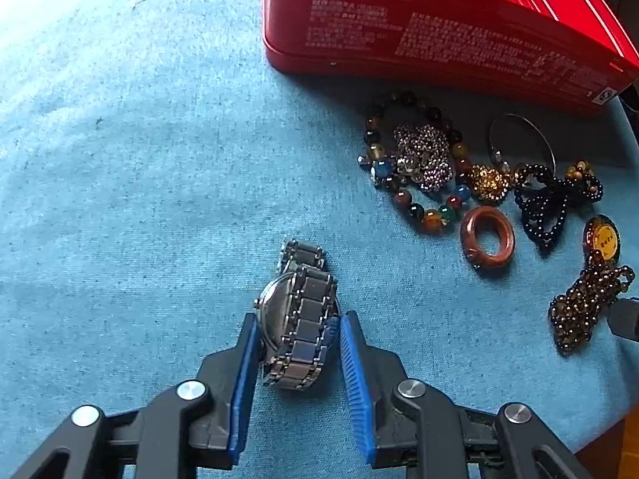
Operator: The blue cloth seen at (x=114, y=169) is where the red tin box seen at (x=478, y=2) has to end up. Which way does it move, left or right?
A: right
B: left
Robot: B
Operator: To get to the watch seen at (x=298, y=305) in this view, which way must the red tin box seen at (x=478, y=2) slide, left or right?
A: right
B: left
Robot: B
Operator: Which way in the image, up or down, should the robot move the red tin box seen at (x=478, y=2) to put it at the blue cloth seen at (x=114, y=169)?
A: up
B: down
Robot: B
